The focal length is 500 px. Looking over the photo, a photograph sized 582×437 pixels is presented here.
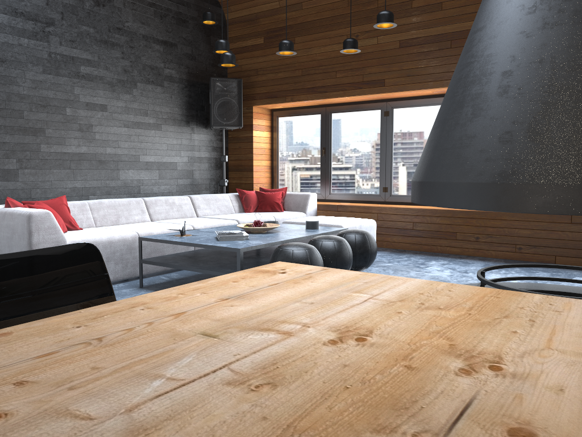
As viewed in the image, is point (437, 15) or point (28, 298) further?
point (437, 15)

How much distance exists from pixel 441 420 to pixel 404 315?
38 cm

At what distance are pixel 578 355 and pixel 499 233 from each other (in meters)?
5.36

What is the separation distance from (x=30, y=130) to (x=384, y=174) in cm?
434

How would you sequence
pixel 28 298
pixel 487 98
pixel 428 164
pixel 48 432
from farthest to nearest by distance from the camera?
pixel 428 164
pixel 487 98
pixel 28 298
pixel 48 432

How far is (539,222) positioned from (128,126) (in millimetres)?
4961

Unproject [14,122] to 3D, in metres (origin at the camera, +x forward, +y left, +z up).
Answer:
(5.21, 2.86, 0.98)

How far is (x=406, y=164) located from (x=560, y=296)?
517cm

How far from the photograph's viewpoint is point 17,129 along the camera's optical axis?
5239 millimetres

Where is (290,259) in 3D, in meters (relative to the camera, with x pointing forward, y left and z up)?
(3.48, 0.00, -0.29)

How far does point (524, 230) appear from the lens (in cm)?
552

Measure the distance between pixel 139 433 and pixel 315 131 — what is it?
721 cm

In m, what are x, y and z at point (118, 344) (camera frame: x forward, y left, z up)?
(0.73, 0.25, -0.18)

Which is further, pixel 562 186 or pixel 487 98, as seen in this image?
pixel 487 98

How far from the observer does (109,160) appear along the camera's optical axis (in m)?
6.16

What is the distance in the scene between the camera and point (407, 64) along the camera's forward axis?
20.1 feet

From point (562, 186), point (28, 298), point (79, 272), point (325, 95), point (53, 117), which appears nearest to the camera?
point (28, 298)

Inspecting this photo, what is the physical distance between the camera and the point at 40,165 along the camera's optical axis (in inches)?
215

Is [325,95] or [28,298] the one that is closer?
[28,298]

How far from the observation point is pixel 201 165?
7.44m

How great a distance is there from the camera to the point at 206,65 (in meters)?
7.41

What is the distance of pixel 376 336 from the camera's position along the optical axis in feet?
2.51

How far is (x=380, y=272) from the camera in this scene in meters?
4.91
